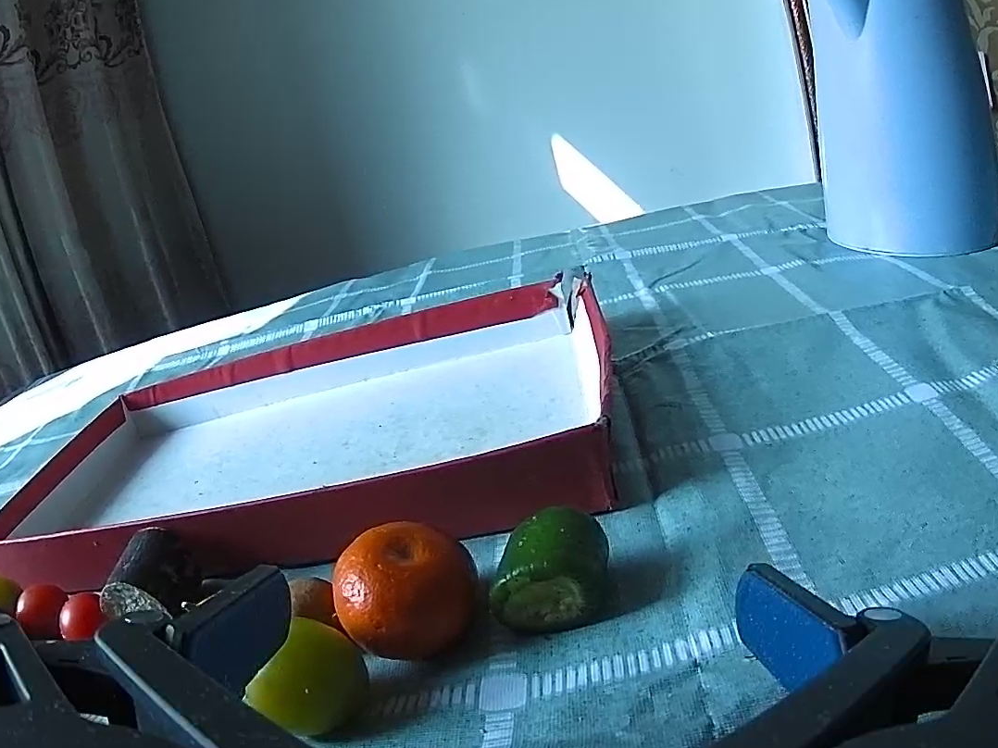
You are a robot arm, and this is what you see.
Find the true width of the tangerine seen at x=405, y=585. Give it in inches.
Around 1.6 inches

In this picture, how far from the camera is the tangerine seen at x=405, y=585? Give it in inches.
Around 7.3 inches

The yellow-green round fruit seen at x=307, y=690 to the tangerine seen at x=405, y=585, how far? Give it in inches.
Around 1.6 inches

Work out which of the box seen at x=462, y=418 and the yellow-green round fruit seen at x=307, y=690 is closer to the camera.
The yellow-green round fruit

